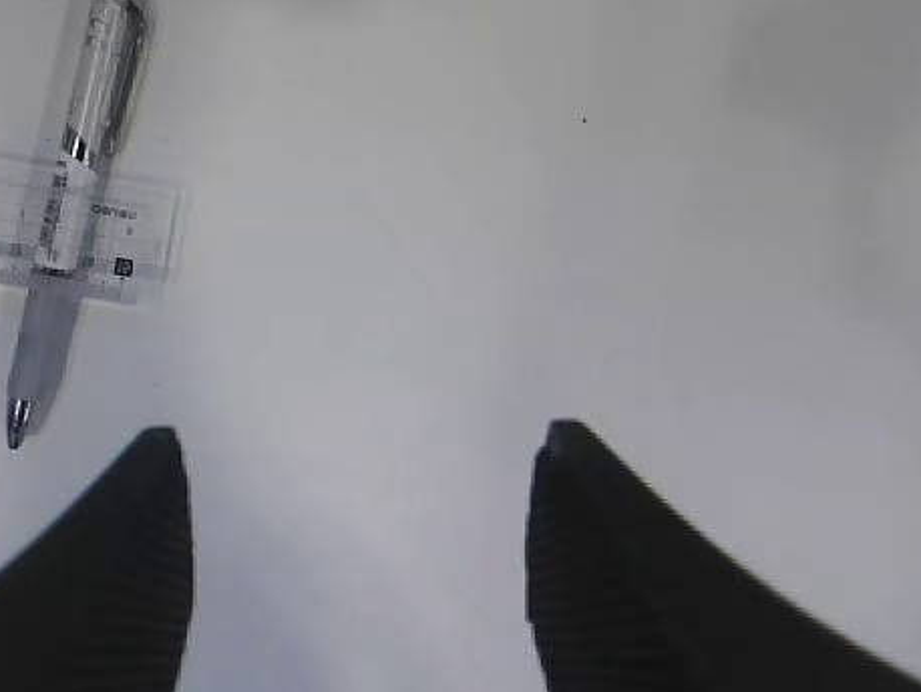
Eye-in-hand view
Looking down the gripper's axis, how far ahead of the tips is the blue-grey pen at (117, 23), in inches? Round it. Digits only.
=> 7
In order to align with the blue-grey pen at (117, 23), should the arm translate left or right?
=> left
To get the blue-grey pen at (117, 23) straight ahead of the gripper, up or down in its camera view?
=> up
